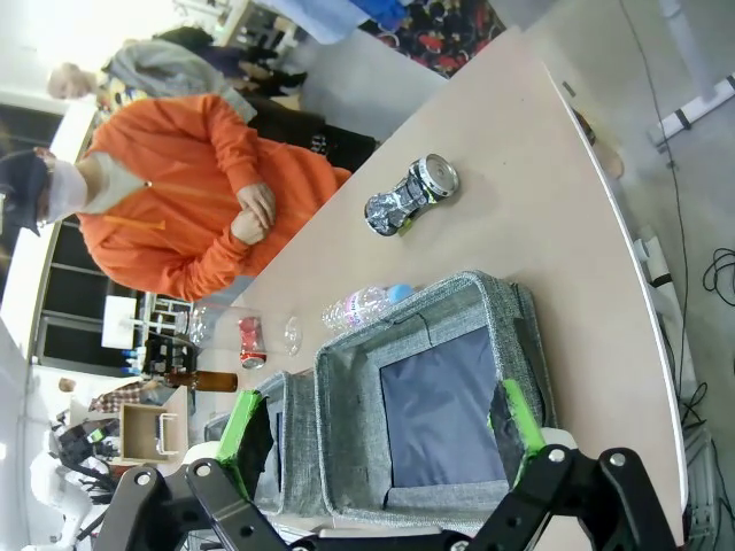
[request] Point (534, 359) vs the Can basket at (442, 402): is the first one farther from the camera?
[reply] no
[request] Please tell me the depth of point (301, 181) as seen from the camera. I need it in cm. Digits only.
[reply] 102.9
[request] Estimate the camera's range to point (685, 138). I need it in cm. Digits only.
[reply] 91.1
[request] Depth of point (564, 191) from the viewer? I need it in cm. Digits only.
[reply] 37.2
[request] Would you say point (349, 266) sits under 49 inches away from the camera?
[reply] yes
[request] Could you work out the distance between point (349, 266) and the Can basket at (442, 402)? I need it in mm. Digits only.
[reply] 298
